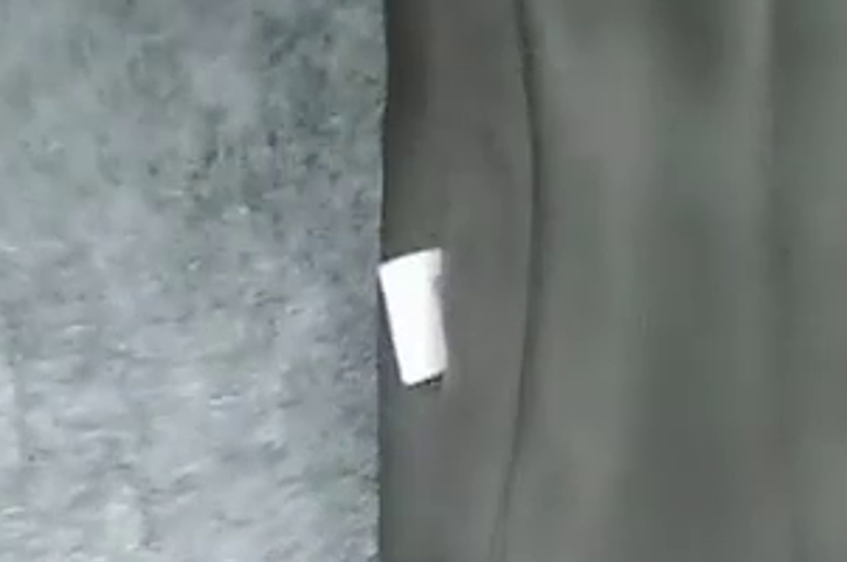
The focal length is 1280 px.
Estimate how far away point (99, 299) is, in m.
0.153
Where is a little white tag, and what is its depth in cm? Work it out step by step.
Position in the image: (415, 316)
Endpoints: (410, 254), (415, 386)
Size in pixels = √((415 - 410)² + (386 - 254)²) = 132 px
True size ≈ 1.8 cm
Depth = focal length × true size / size in pixels = 1280 × 1.8 / 132 = 17.5 cm
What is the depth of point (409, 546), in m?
0.179
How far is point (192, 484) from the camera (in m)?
0.167
